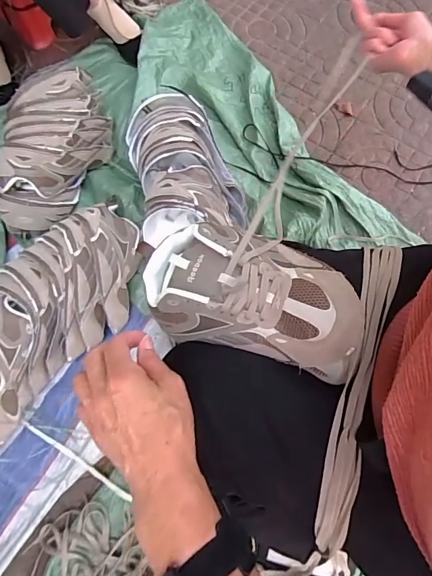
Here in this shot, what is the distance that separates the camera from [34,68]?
3.275 ft

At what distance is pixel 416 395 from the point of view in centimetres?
28.4

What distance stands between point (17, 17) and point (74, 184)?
47.9cm

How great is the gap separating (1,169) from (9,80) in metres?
0.350

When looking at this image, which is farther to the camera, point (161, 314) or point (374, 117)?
point (374, 117)

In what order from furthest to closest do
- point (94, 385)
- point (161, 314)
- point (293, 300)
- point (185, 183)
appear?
1. point (185, 183)
2. point (161, 314)
3. point (293, 300)
4. point (94, 385)

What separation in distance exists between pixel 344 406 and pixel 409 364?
14.0cm

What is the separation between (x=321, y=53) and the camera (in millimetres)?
958

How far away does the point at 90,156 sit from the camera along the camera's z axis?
82.6cm

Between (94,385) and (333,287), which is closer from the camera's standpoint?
(94,385)

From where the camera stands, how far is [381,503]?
1.240 ft

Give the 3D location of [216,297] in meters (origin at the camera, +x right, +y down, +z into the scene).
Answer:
(0.004, 0.005, 0.438)

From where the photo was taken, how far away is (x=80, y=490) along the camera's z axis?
0.775 m

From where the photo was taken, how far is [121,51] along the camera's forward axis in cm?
97.3

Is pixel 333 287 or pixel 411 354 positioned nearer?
pixel 411 354

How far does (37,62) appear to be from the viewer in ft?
3.309

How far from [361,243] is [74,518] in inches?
27.85

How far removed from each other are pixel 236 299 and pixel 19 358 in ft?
1.477

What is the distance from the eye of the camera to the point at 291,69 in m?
0.953

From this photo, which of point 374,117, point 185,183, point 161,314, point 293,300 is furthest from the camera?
point 374,117

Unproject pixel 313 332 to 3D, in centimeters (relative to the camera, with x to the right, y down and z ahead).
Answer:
(10.4, 4.1, 41.6)

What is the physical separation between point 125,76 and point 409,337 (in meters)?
0.971

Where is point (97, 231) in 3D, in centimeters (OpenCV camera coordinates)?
(-20.6, -11.2, 74.1)
